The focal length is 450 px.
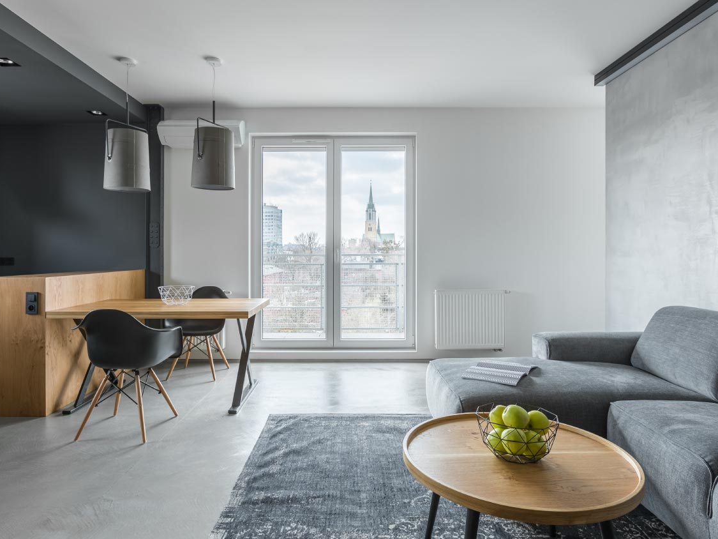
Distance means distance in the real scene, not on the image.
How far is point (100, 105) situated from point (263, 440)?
3470mm

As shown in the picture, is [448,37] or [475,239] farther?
[475,239]

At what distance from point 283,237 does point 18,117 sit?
2.84 metres

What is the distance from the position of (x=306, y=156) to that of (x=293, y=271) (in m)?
1.27

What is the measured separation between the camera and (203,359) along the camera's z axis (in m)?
4.76

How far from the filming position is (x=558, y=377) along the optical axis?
2.36 m

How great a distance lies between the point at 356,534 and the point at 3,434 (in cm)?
242

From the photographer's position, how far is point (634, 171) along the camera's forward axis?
3.37 meters

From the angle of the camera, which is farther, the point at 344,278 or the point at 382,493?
the point at 344,278

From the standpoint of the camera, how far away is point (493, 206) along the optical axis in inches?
186

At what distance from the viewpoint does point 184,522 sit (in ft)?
6.14

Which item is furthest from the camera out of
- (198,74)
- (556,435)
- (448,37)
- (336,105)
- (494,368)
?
(336,105)

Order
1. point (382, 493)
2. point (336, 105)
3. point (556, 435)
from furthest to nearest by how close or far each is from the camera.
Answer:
point (336, 105)
point (382, 493)
point (556, 435)

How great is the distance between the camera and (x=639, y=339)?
2732 mm

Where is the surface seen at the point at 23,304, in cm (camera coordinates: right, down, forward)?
(-230, 24, 311)

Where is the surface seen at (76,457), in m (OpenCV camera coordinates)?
(-1.56, 1.03, 2.49)

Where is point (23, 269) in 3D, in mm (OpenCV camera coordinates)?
(-3529, -4, 4769)

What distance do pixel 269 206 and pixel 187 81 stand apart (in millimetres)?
1433

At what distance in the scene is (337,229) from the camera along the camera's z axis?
484 centimetres

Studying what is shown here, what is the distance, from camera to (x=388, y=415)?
10.2 ft

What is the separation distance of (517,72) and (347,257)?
2.40 meters

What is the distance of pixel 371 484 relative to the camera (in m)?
2.15

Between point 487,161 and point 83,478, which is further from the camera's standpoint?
point 487,161
